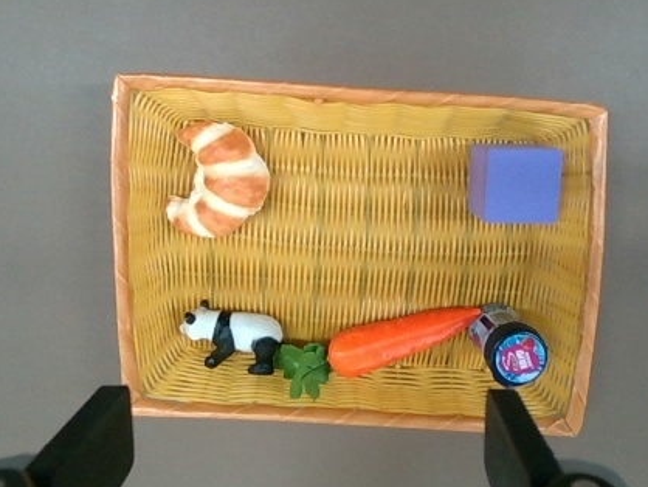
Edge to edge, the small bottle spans 44 mm.
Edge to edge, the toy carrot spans 35 mm.
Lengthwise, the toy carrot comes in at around 139 mm.
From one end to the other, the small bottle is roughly 70 mm.
